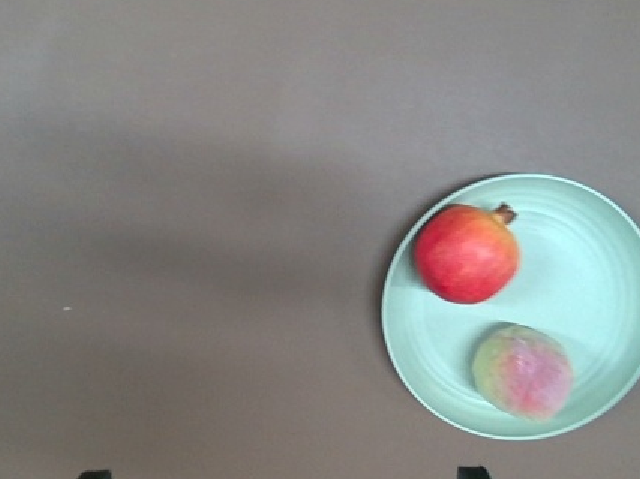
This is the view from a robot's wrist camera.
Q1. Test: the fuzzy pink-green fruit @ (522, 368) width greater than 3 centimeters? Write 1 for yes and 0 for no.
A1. 1

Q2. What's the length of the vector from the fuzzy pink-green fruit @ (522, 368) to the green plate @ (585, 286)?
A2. Around 10.3 centimeters.

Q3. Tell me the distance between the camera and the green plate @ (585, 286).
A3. Around 48.6 centimeters.

